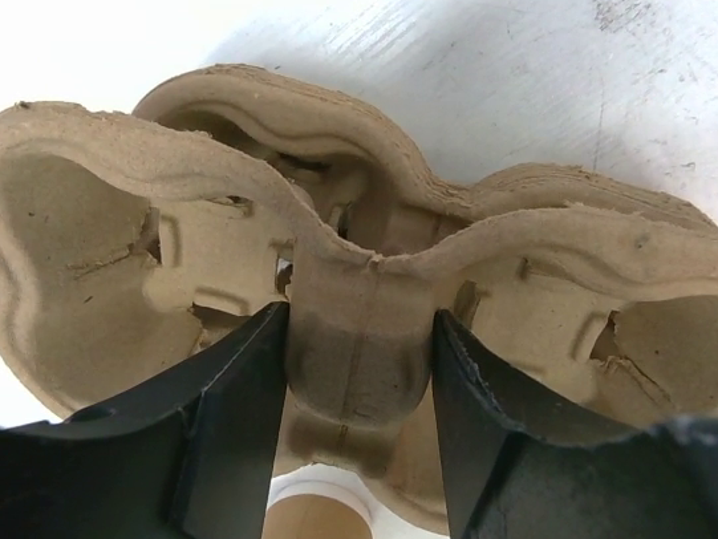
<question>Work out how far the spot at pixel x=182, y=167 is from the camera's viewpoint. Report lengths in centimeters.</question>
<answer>~11.8 cm.</answer>
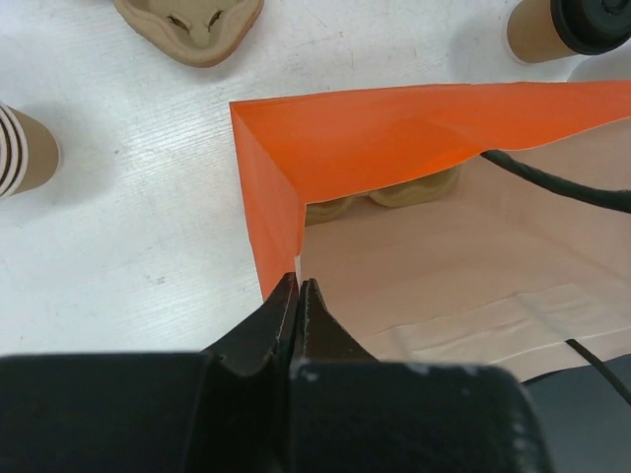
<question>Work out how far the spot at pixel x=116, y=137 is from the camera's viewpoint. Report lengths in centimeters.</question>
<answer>~36.1 cm.</answer>
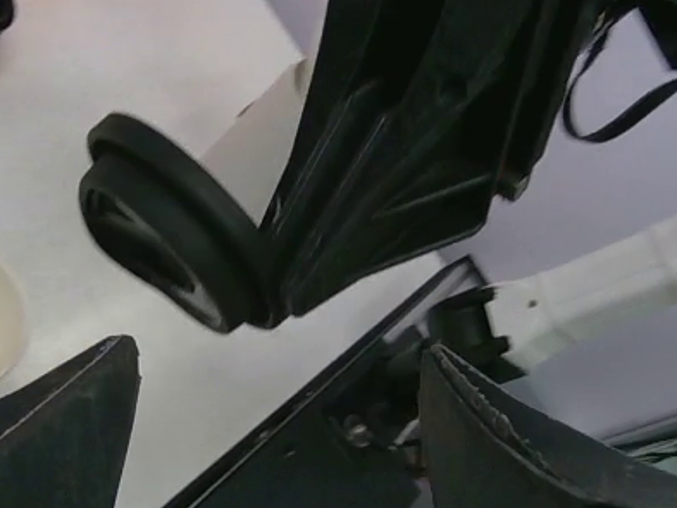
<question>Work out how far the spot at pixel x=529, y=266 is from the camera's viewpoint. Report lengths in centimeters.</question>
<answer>~88.9 cm.</answer>
